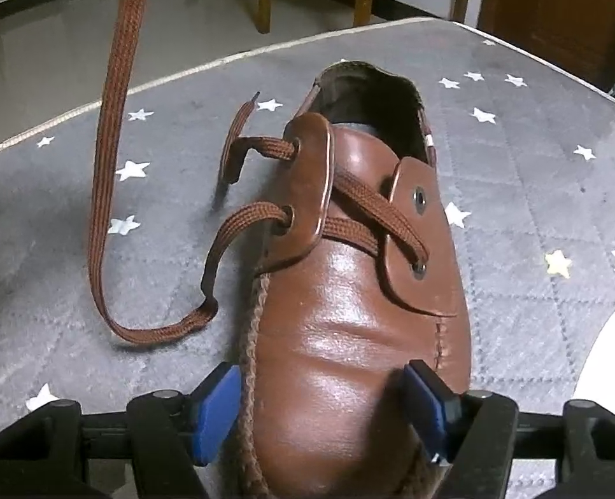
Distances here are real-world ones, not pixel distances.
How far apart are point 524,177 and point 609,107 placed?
0.804 feet

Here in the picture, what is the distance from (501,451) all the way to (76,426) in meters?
0.075

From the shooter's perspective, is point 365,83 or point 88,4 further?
point 88,4

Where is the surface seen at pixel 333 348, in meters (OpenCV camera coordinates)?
(0.008, 0.032, 0.148)

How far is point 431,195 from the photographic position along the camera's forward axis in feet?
0.610

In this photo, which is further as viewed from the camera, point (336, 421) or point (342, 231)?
point (342, 231)

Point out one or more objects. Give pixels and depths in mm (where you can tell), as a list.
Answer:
- brown leather shoe (359, 301): 157 mm
- worktop (544, 174): 332 mm
- lace (118, 91)

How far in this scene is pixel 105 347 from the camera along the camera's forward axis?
0.709 feet

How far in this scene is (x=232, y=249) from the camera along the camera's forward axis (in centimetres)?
26.4

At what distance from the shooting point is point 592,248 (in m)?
0.275

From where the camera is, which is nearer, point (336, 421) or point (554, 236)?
point (336, 421)

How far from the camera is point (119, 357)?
213mm

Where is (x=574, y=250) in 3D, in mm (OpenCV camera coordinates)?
(174, 0, 273)

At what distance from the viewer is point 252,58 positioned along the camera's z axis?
1.541 feet

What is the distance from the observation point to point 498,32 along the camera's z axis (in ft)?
6.852

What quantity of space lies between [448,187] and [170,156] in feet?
0.657

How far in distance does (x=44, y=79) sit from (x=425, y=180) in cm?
244.0

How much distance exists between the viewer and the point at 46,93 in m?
1.899
